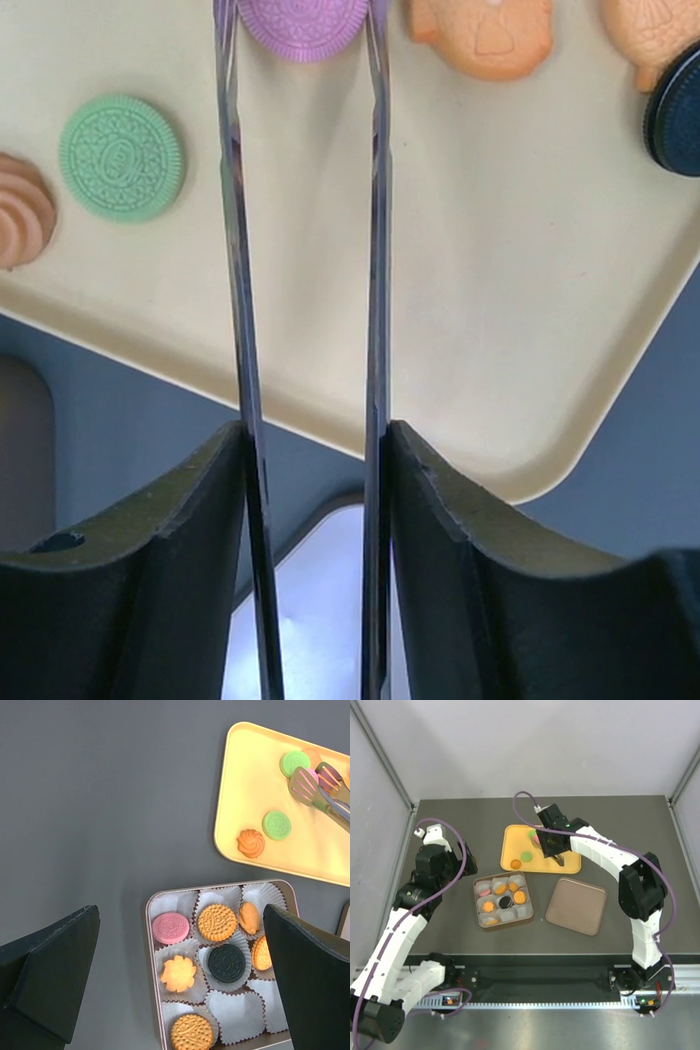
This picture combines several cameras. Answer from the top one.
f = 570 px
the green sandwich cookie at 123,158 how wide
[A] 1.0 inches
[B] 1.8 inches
B
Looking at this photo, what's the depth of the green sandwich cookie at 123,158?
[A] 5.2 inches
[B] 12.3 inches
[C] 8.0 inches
C
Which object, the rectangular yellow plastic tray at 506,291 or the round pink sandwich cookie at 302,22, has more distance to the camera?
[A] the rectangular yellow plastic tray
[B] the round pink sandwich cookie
A
